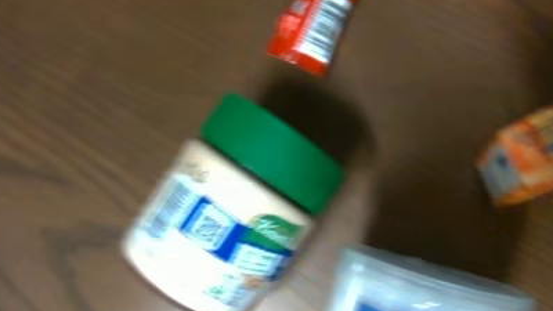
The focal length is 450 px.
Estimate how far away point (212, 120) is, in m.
0.18
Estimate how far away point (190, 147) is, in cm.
18.0
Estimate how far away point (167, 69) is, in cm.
24.7
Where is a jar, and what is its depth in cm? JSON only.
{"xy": [248, 187], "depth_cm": 17.5}
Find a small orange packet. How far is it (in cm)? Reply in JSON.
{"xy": [303, 43], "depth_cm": 22.9}
